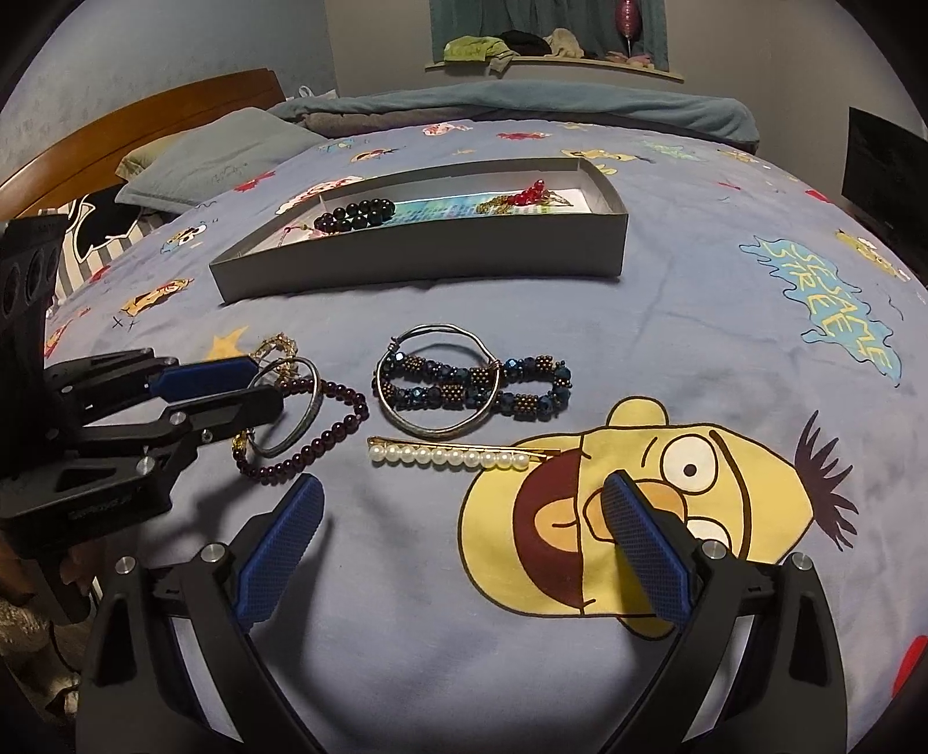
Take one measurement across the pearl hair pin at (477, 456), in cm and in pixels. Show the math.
Real span ≈ 6.3 cm
Endpoints: (368, 449), (543, 461)
Apparent span = √((543 − 368)² + (461 − 449)²) = 175 px
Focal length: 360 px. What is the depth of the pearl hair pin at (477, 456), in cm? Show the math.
Depth = focal length × real span ÷ apparent span = 360 × 6.3 ÷ 175 = 13.0 cm
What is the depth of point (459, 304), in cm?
17.7
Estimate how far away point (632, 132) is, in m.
0.729
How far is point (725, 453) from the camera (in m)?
0.101
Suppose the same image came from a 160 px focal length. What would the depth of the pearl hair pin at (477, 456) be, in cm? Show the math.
Depth = focal length × real span ÷ apparent span = 160 × 6.3 ÷ 175 = 5.8 cm
